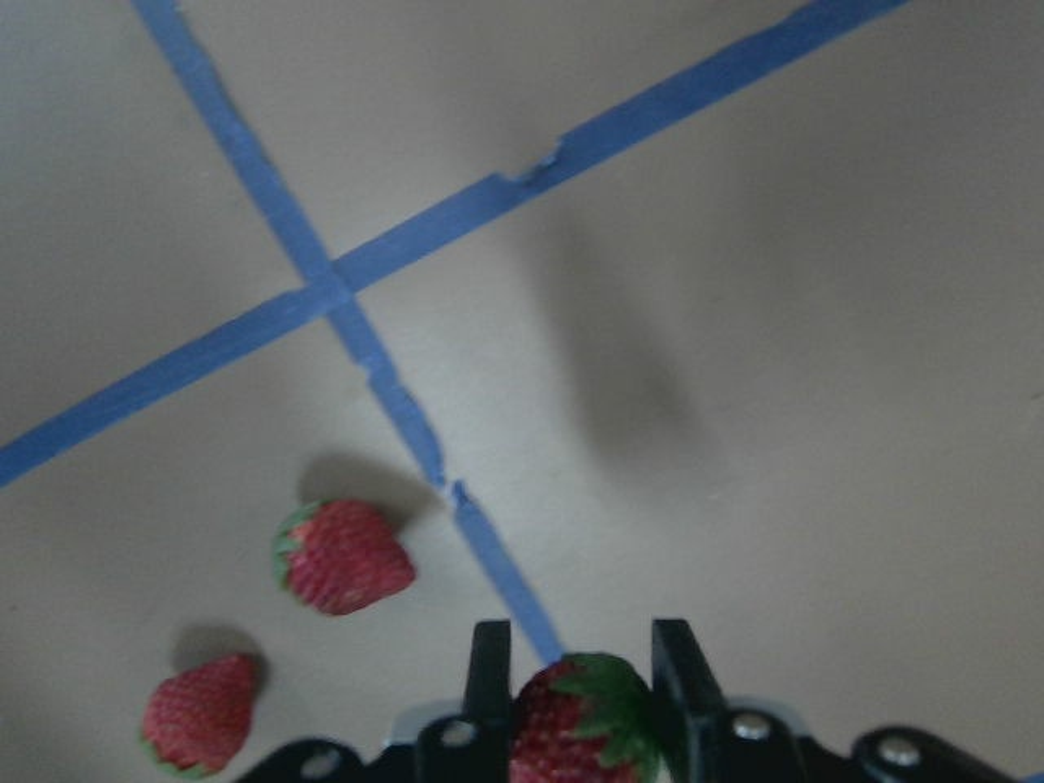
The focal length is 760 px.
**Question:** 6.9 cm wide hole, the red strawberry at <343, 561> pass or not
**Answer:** yes

